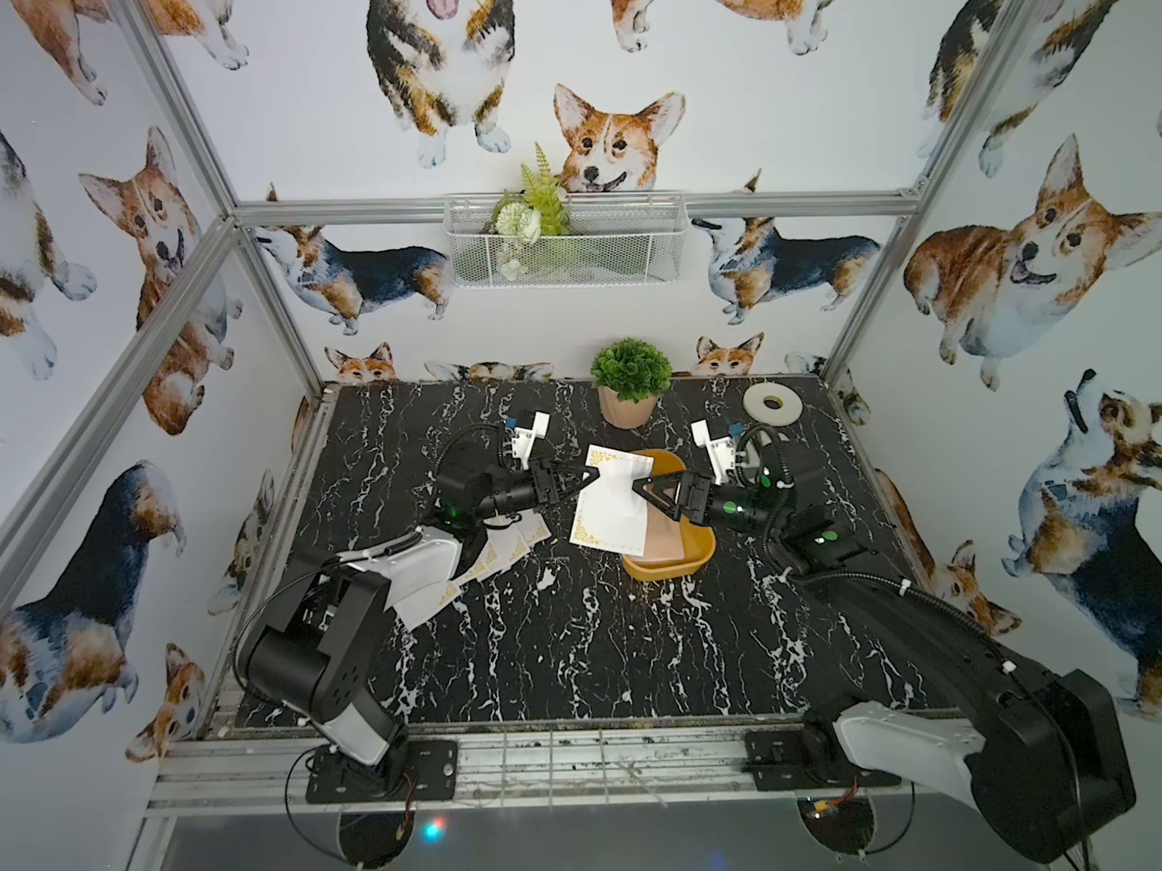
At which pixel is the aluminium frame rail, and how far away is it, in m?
(246, 202), 0.938 m
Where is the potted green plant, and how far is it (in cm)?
(629, 375), 101.3 cm
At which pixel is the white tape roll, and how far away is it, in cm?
(754, 398), 121.0 cm
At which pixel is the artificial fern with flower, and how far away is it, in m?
(520, 220), 0.837 m
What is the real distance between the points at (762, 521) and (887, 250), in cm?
69.2
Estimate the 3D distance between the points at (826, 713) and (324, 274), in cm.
108.6
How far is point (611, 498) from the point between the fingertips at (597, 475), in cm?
3.9
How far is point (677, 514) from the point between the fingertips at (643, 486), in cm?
9.7
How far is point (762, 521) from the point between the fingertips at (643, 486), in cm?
16.7
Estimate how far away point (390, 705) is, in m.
0.816
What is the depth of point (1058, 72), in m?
0.721
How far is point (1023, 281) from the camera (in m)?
0.783
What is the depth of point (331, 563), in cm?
50.3
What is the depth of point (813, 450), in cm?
111.3
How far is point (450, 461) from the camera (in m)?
0.684
